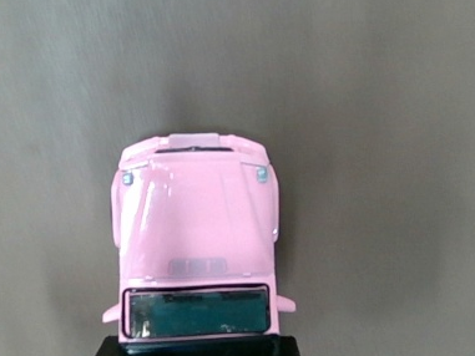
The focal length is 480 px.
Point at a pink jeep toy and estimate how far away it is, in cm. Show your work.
Position in the image: (193, 194)
Opposite edges: (189, 135), (200, 337)
Apparent span = √((200 - 189)² + (337 - 135)²) = 202 px
Real span ≈ 5.6 cm
Distance from the camera = focal length · real span / apparent span = 480 · 5.6 / 202 = 13.3 cm
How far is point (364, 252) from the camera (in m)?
0.173
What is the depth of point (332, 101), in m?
0.161
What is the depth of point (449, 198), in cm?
17.0
